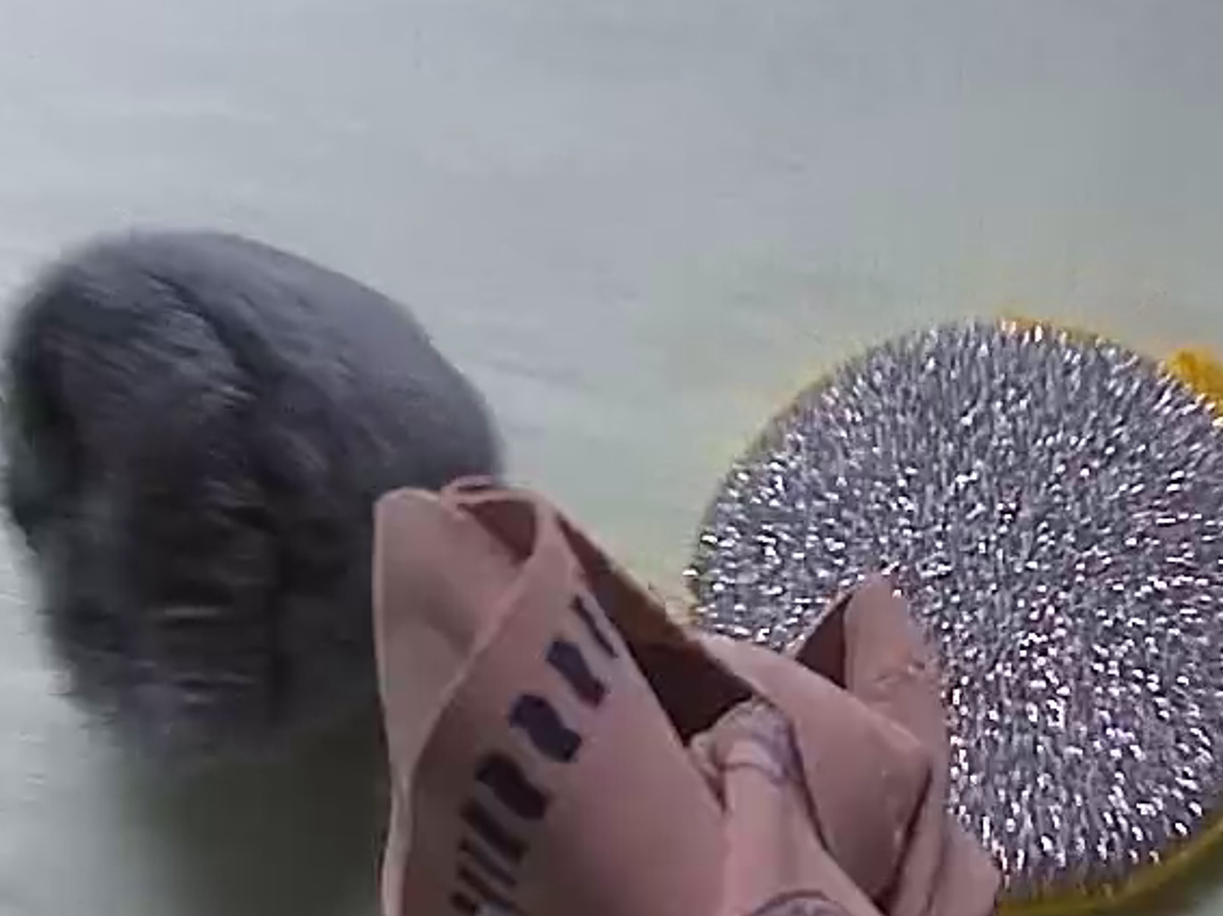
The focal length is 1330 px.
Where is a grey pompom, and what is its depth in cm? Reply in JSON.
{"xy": [227, 536], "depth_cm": 17.4}
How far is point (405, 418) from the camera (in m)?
0.186
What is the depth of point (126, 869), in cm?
21.0
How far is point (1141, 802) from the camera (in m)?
0.173
